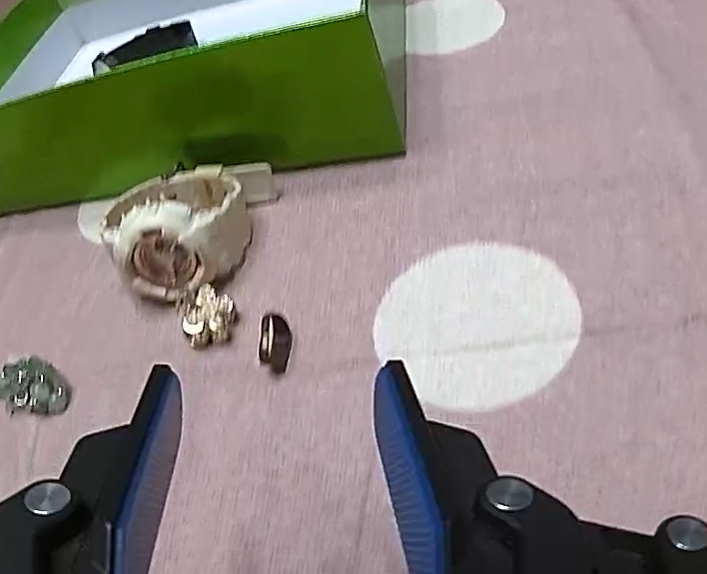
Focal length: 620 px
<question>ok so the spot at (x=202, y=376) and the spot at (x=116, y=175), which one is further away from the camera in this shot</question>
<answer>spot at (x=116, y=175)</answer>
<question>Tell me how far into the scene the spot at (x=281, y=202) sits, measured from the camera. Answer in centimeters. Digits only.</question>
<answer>27.3</answer>
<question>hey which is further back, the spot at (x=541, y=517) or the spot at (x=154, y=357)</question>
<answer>spot at (x=154, y=357)</answer>
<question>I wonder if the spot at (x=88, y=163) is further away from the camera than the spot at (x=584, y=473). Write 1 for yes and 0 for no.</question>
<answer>1</answer>
